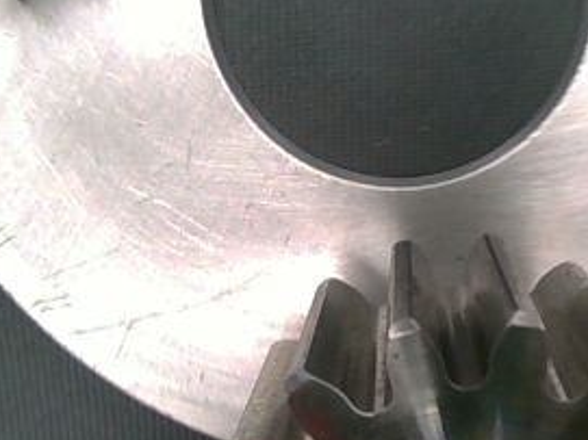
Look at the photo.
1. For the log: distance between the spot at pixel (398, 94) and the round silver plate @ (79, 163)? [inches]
1.8
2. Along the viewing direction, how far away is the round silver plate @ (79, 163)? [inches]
4.6
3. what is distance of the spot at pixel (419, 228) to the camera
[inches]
4.5
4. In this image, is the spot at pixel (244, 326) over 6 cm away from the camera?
yes
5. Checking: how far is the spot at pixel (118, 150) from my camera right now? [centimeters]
11.7
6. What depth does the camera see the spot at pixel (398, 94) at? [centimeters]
11.7
